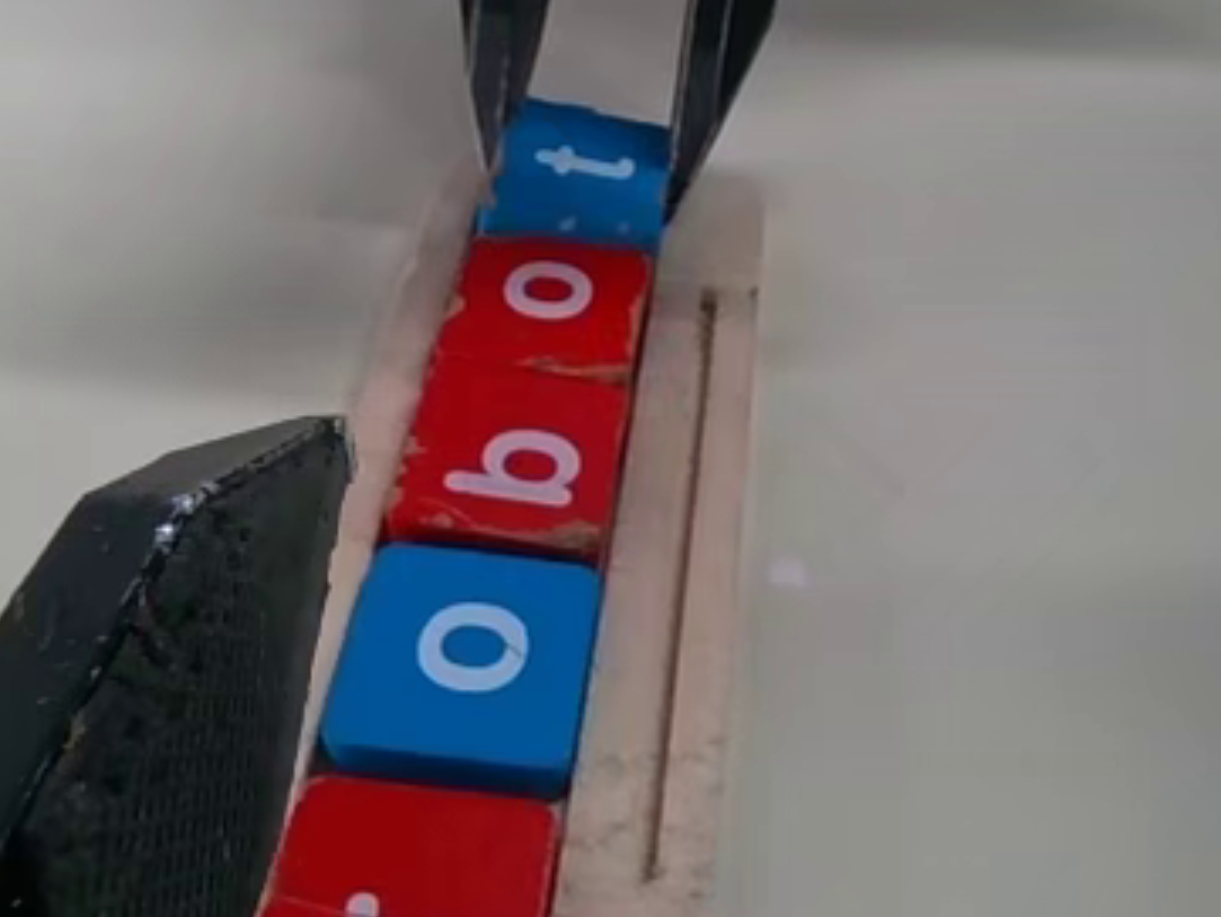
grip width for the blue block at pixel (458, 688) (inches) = 1.3
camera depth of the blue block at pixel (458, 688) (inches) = 6.7
